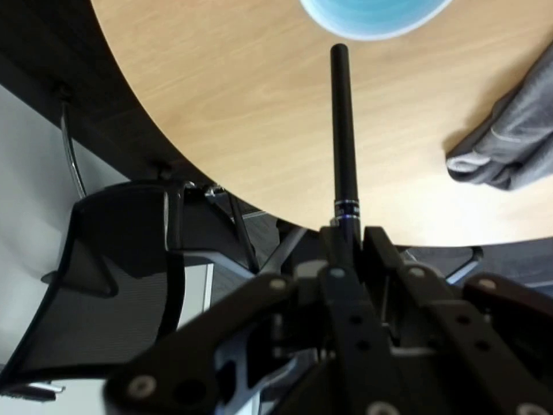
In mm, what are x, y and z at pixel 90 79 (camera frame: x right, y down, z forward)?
(-572, -394, 1301)

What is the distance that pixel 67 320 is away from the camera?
102.0 cm

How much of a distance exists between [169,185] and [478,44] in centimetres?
85.9

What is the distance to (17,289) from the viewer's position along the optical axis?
1.12 meters

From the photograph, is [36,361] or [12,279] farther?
[12,279]

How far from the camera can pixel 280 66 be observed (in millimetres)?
426

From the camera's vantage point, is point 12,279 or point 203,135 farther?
point 12,279

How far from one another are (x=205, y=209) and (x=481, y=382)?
1.12 m

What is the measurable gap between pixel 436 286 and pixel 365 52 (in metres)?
0.34

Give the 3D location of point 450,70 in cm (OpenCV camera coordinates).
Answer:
(17.7, -14.0, 43.4)

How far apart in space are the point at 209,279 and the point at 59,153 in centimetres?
91.3

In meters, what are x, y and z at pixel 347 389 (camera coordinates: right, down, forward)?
(0.013, 0.032, 0.074)

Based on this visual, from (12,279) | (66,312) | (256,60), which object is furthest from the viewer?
(12,279)

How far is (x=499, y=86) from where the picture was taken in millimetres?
452

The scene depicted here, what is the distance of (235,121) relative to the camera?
49.3 cm

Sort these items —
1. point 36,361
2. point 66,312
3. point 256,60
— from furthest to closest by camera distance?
1. point 66,312
2. point 36,361
3. point 256,60

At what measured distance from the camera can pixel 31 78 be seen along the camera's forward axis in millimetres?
1286

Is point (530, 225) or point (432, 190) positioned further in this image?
point (530, 225)

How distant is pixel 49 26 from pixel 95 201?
488mm

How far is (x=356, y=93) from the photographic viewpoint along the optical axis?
1.506 feet

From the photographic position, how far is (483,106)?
0.48m

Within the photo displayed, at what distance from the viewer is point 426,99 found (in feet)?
1.54

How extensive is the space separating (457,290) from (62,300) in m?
1.13
